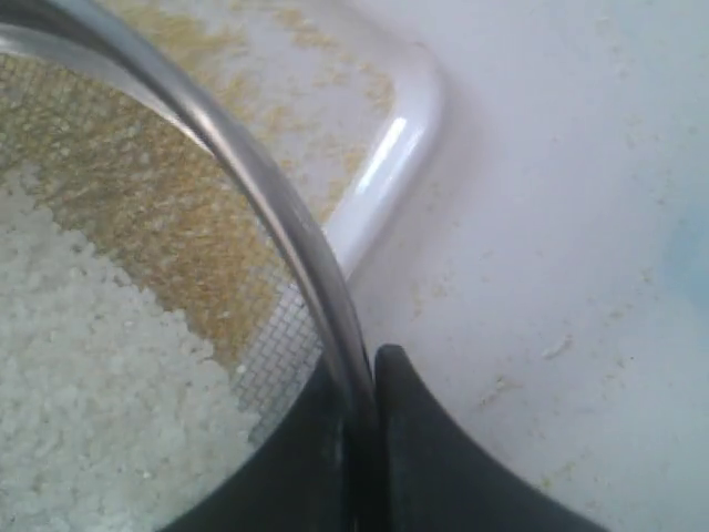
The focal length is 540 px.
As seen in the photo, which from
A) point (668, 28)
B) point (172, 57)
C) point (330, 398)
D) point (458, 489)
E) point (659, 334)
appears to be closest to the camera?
point (458, 489)

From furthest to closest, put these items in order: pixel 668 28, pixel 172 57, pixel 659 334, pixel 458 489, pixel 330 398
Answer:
pixel 659 334, pixel 668 28, pixel 172 57, pixel 330 398, pixel 458 489

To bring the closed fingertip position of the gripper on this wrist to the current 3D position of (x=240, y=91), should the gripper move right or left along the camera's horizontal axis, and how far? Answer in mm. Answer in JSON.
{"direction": "left", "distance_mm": 42}

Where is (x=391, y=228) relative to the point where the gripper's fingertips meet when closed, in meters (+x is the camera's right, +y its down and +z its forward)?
(0.013, -0.039, 0.093)

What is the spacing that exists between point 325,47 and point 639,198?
139 millimetres

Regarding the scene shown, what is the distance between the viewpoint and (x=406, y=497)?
0.065 m

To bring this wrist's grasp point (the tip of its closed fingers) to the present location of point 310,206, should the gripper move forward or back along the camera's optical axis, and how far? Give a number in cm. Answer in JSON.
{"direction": "forward", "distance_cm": 8.6}

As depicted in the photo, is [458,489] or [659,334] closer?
[458,489]

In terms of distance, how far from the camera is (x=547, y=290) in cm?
22.7

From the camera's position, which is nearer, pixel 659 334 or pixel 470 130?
pixel 470 130

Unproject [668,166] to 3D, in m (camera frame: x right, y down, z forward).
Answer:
(0.127, -0.031, 0.222)

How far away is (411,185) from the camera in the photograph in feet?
0.689

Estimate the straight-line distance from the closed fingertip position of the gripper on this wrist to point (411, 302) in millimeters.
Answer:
104

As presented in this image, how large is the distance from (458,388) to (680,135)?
13.6 centimetres

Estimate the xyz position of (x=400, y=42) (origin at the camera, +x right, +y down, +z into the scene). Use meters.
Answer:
(0.017, -0.072, 0.197)

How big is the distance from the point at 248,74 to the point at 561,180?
0.127 meters

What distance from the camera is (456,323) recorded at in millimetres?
225

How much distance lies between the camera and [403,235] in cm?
21.5

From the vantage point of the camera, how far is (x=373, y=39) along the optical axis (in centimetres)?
19.7

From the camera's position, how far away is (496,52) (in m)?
0.204

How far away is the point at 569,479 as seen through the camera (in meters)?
0.247

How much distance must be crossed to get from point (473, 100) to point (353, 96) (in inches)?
1.80

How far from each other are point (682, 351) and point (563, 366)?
0.054 meters

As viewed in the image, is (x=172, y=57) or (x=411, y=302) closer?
(x=172, y=57)

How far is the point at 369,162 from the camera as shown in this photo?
205 mm

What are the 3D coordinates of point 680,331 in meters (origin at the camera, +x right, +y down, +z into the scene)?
(0.141, 0.038, 0.238)

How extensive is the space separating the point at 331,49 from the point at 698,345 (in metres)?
0.200
